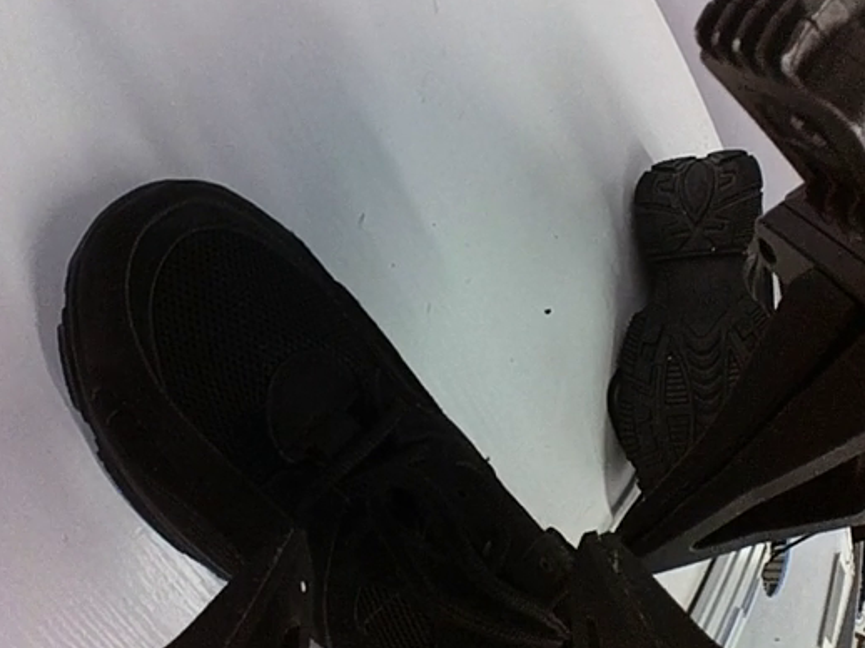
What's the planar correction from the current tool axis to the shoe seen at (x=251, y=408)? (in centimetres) 4.8 cm to the left and 0.2 cm up
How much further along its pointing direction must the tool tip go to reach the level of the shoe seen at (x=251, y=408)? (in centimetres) 3.9 cm
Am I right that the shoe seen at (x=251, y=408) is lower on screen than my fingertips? no
